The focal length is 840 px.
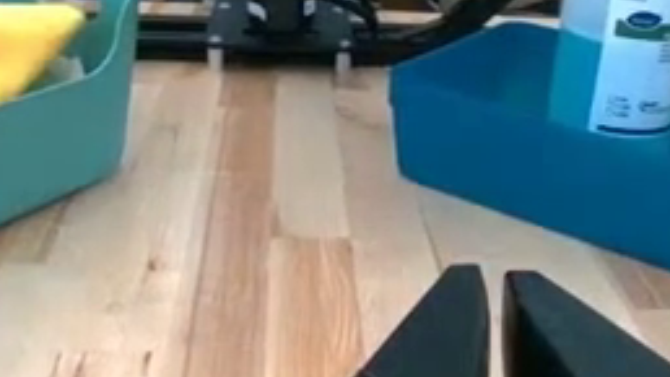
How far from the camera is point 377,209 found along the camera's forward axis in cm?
50.6

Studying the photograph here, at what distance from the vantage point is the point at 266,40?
0.716 meters

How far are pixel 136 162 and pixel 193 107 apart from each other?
3.97 inches

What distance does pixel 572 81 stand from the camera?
0.535m

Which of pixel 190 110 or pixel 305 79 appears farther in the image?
pixel 305 79

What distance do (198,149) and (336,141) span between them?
0.094 m

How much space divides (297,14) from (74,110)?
0.951ft

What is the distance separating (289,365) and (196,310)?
6.1 cm

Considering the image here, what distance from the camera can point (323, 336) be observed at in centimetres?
39.2

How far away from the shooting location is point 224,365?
372 mm

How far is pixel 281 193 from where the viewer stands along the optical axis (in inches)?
20.46

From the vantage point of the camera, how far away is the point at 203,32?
75.5cm

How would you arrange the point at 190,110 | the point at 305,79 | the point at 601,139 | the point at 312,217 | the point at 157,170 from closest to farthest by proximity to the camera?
1. the point at 601,139
2. the point at 312,217
3. the point at 157,170
4. the point at 190,110
5. the point at 305,79

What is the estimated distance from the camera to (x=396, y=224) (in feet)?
1.605

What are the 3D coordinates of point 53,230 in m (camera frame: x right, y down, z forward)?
(-0.151, 0.022, 0.473)

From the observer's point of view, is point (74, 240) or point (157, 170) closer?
point (74, 240)

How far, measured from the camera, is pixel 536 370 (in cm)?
8.4

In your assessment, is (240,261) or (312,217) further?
(312,217)

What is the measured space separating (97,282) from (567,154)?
0.253 metres

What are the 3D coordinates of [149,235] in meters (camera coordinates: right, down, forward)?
(-0.099, 0.025, 0.470)

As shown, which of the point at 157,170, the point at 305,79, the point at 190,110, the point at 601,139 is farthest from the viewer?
the point at 305,79

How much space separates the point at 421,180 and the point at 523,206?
2.80 inches

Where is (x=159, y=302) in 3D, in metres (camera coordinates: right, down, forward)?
(-0.082, 0.054, 0.414)
